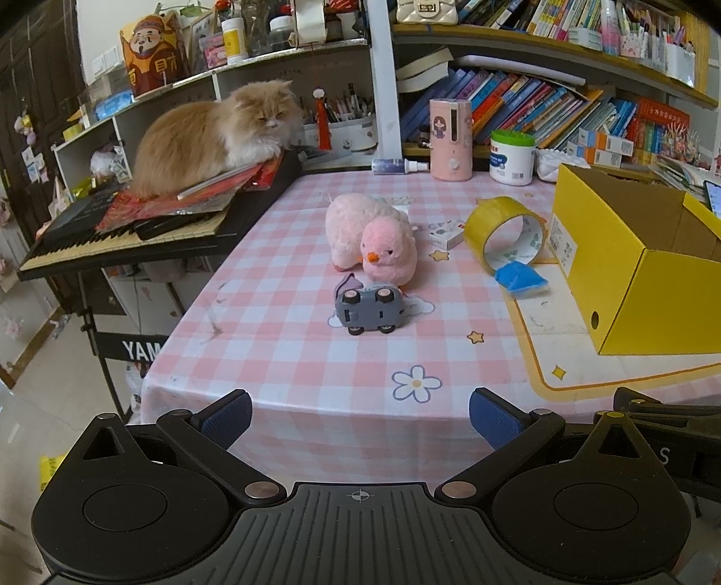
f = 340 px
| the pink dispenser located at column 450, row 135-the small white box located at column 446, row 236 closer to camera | the small white box |
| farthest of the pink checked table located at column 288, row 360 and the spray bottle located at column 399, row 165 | the spray bottle |
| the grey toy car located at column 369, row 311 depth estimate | 29.9 centimetres |
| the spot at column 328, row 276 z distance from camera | 39.1 centimetres |
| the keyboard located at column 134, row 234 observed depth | 56.1 centimetres |
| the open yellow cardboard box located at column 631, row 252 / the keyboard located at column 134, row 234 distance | 77.2 centimetres |
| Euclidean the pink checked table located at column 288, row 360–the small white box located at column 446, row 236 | 24.9 centimetres |
